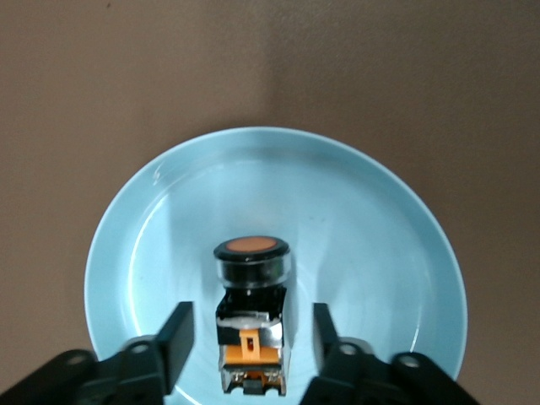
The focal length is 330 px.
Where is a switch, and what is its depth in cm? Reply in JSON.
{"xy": [251, 314], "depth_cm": 13.6}
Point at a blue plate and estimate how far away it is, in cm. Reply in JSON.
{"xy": [380, 245], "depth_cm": 15.7}
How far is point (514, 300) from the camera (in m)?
0.159
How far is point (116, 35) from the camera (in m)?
0.161
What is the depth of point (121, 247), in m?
0.169
